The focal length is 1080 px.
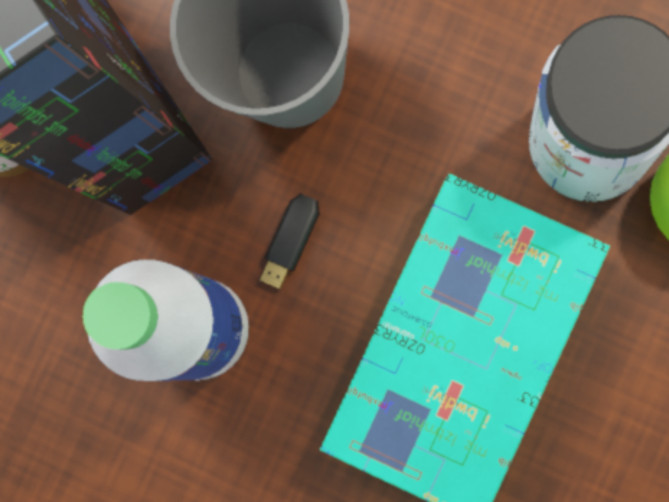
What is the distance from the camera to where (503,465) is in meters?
0.55

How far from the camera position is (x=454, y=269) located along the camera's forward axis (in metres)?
0.57

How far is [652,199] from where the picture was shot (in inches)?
22.24

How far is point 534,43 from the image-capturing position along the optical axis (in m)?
0.61

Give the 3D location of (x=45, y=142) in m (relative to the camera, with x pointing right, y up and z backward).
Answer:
(-0.124, 0.047, -0.481)

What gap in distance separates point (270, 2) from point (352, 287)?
164mm

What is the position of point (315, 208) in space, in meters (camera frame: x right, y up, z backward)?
(-0.011, 0.024, -0.612)

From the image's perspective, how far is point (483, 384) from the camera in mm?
558

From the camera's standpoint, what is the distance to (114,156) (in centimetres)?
54.1

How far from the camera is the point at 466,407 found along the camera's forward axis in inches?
21.95

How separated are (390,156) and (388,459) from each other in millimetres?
173

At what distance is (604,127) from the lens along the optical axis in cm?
48.2

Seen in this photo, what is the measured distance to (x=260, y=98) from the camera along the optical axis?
62.8 centimetres

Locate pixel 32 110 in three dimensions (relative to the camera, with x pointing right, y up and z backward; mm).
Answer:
(-120, 56, -448)

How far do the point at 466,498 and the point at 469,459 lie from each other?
0.02m
